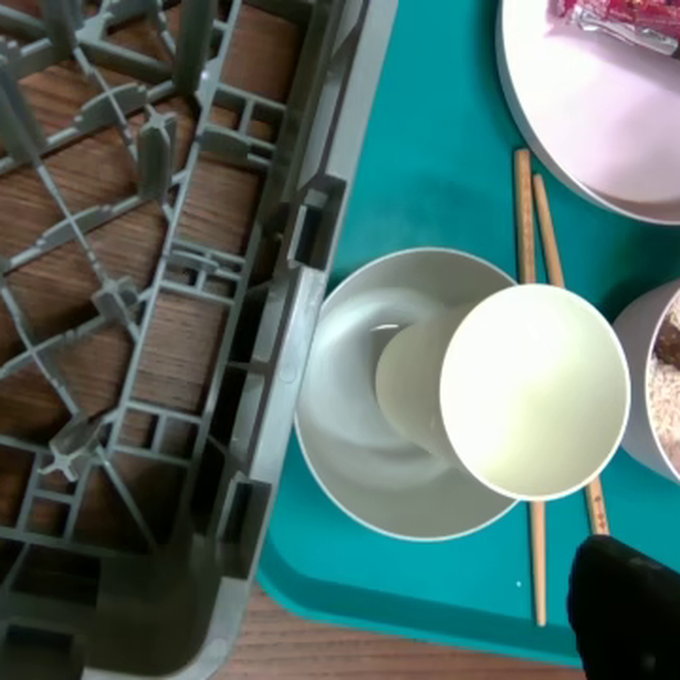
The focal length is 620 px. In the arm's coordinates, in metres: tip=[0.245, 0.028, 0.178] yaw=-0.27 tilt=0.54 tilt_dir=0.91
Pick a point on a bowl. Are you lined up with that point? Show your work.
Bowl: pixel (662, 144)
Where the gripper would land: (187, 433)
Error right in the image ≈ 0.253 m
Error up in the image ≈ 0.151 m
Image right, in the arm's axes = (cos(yaw), sin(yaw)) = (cos(-0.27), sin(-0.27)) = (0.964, -0.267)
Image up, in the arm's axes = (-sin(yaw), cos(yaw)) = (0.267, 0.964)
Move = error right × image right + error up × image up = 0.253 × (0.964, -0.267) + 0.151 × (0.267, 0.964) = (0.284, 0.078) m
Target = tip + move = (0.245, 0.028) + (0.284, 0.078) = (0.529, 0.106) m
Length of the move = √(0.284² + 0.078²) = 0.295 m
Lined up (within 0.02 m)? 0.295 ≥ 0.02, so no
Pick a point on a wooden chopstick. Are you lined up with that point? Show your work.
Wooden chopstick: pixel (599, 518)
Where the gripper would land: (187, 433)
Error right in the image ≈ 0.212 m
Error up in the image ≈ -0.048 m
Image right, in the arm's axes = (cos(yaw), sin(yaw)) = (cos(-0.27), sin(-0.27)) = (0.964, -0.267)
Image up, in the arm's axes = (-sin(yaw), cos(yaw)) = (0.267, 0.964)
Move = error right × image right + error up × image up = 0.212 × (0.964, -0.267) + (-0.048) × (0.267, 0.964) = (0.192, -0.103) m
Target = tip + move = (0.245, 0.028) + (0.192, -0.103) = (0.437, -0.075) m
Length of the move = √(0.192² + (-0.103)²) = 0.218 m
Lined up (within 0.02 m)? 0.218 ≥ 0.02, so no
